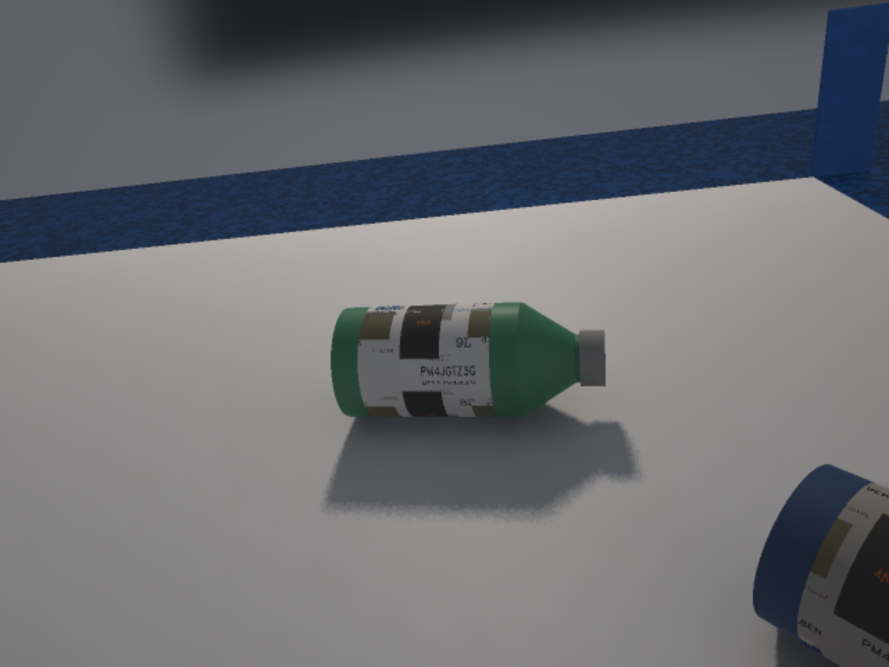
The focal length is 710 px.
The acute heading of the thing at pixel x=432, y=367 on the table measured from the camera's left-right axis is 10 deg.
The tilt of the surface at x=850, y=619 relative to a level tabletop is 73 deg.
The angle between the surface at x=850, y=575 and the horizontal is 51 deg.
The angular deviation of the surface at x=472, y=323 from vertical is 68 deg.
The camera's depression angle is 26 deg.
